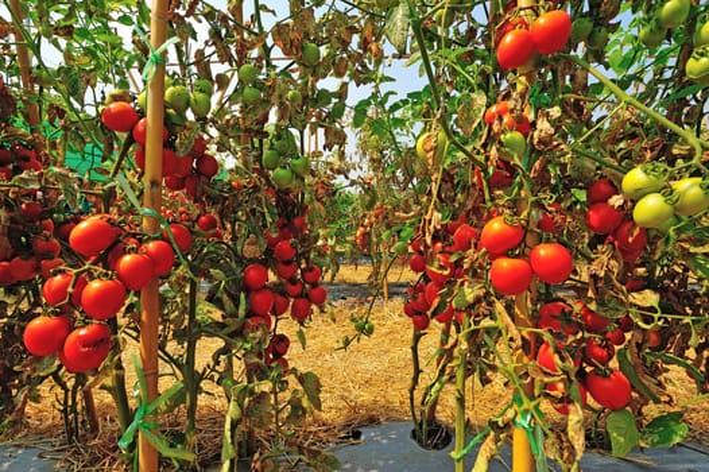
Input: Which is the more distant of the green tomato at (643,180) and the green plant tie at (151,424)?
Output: the green plant tie
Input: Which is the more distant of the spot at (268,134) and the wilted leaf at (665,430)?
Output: the spot at (268,134)
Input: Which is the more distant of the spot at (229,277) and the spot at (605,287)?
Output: the spot at (229,277)
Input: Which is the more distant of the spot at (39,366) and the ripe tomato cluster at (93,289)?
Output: the spot at (39,366)
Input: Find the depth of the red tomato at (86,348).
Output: 62.3 centimetres
